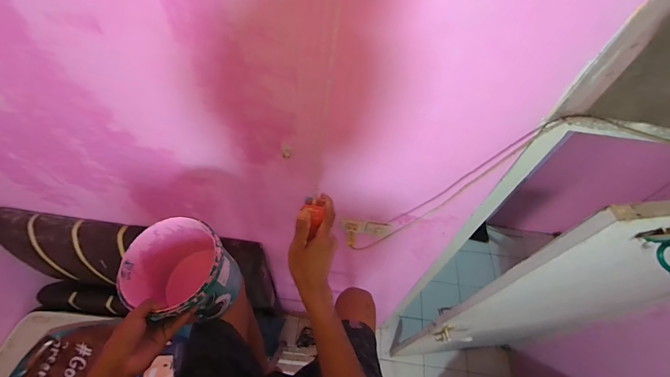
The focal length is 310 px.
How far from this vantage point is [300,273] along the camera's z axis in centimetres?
43.4

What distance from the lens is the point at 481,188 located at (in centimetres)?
83.4

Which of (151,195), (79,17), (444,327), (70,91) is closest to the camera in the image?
(79,17)

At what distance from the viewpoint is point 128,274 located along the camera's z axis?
0.530m

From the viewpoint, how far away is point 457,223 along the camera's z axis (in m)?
0.979

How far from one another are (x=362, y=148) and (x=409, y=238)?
440 millimetres

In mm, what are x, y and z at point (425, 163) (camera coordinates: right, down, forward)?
(235, -66, 823)

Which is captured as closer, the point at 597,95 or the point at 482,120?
the point at 597,95

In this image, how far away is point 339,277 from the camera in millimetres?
1555

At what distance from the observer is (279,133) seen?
760 mm

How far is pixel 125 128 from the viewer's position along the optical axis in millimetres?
830

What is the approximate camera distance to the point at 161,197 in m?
1.176

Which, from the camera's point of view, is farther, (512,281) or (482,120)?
(512,281)

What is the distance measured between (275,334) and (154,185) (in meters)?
1.102

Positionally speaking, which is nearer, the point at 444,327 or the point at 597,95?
the point at 597,95

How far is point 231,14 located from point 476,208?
0.779 m

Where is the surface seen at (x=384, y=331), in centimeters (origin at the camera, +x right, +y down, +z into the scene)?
(36.5, 105.8, 234.8)

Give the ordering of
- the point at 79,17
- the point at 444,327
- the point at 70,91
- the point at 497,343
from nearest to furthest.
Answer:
the point at 79,17, the point at 70,91, the point at 444,327, the point at 497,343

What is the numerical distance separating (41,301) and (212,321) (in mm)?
1892

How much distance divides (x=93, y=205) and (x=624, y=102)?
5.557 feet

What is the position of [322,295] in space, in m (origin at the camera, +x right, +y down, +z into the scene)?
(-0.018, 0.148, 0.438)

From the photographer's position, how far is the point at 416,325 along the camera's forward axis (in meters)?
2.322

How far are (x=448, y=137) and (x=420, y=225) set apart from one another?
37.2 cm
